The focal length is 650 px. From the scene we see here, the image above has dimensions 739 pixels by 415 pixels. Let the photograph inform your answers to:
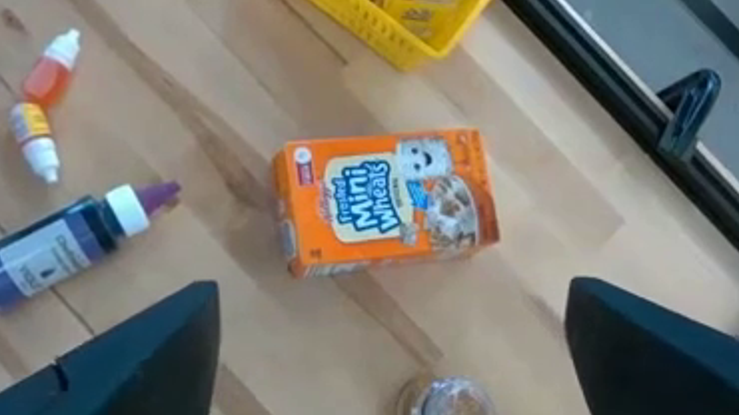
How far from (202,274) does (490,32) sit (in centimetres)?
26.4

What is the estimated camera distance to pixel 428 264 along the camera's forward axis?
41.6cm

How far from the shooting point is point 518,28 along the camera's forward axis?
0.477 metres

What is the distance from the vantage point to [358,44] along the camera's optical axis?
44.2 centimetres

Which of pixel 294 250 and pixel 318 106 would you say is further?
pixel 318 106

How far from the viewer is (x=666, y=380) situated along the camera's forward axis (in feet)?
0.268

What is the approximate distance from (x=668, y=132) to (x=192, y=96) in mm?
322

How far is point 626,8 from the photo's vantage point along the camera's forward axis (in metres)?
1.589

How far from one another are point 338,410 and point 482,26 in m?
0.283

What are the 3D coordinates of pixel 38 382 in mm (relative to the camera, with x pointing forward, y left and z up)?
(69, 36, -19)

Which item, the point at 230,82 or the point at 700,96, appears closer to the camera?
the point at 230,82

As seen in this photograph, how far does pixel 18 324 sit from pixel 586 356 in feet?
1.111

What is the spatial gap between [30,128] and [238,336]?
0.167 meters

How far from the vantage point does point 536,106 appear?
0.465m

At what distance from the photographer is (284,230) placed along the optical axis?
0.374 meters

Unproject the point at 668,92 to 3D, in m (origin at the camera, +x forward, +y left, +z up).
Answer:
(0.502, -0.228, 0.088)

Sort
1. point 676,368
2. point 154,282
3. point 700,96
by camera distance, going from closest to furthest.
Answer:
point 676,368
point 154,282
point 700,96

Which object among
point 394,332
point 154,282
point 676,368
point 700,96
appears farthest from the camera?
point 700,96

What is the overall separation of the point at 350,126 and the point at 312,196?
0.078 metres

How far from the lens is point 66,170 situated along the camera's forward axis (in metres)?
0.376

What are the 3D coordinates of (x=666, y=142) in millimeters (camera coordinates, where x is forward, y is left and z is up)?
(452, -204, 45)

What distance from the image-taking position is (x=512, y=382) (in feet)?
1.346

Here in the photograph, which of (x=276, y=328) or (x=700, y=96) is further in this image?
(x=700, y=96)
